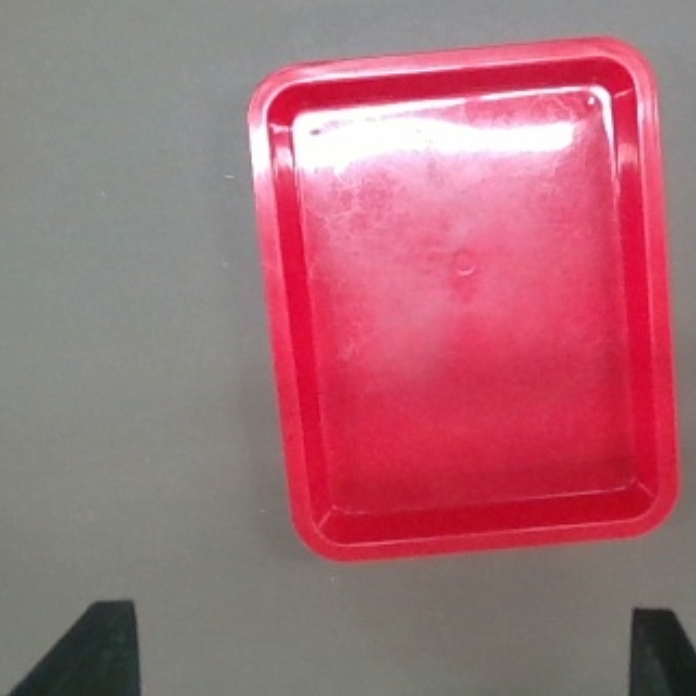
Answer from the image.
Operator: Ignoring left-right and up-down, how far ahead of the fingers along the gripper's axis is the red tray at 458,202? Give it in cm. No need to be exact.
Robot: 42
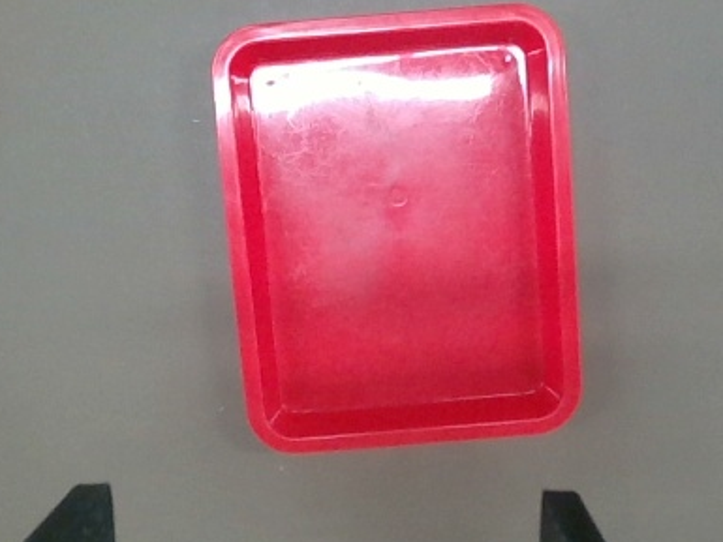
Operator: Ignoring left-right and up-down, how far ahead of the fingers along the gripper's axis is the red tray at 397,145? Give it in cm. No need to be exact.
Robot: 42
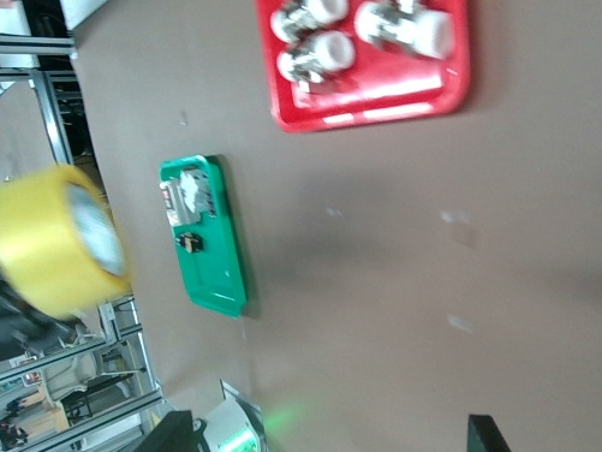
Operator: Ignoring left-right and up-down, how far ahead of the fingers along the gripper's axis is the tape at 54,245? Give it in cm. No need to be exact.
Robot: 17
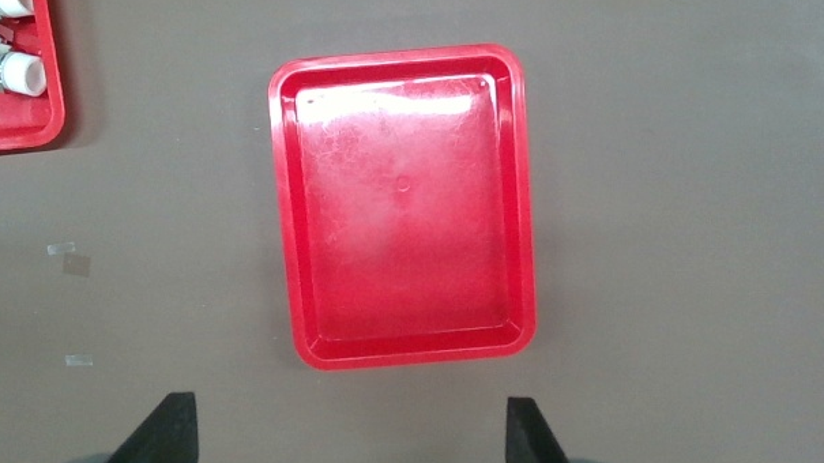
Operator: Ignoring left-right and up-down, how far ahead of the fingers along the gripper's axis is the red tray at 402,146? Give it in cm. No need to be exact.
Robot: 42
